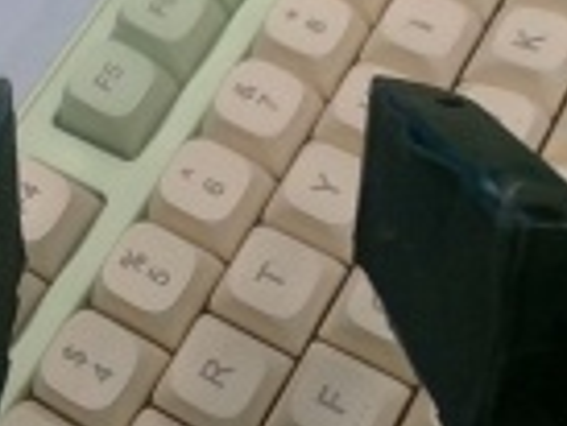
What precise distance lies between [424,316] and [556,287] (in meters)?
0.018

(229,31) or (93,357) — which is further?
(229,31)

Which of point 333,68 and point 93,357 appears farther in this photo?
point 333,68

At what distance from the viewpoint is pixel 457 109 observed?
0.340 ft

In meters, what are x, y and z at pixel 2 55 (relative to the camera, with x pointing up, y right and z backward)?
(0.040, -0.072, -0.223)

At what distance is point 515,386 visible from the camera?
0.086 m

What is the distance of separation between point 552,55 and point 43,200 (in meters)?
0.094

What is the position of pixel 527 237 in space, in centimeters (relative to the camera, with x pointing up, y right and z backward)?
(-0.2, 2.0, -8.1)

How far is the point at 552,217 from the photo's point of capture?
8.3 cm

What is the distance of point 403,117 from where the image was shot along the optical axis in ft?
0.341

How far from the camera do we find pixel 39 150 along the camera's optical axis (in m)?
0.171

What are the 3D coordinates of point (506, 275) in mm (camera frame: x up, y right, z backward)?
(-5, 19, -82)

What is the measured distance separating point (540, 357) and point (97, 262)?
0.093m

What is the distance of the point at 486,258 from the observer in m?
0.084

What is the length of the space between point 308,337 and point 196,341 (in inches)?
0.74

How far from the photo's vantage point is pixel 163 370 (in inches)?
5.90

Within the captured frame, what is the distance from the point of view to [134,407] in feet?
0.480

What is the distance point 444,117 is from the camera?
0.102 meters

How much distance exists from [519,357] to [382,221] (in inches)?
1.10

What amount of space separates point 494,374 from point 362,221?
3.6cm
